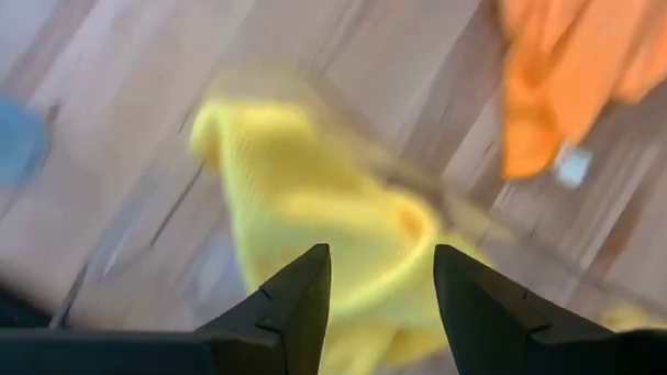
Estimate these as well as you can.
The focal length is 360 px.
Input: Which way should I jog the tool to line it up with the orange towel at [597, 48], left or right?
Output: right
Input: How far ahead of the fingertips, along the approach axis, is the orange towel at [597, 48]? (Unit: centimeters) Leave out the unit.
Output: 16.2
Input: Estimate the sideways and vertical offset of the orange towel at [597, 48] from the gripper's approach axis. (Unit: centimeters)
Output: 15.3 right, then 7.1 up
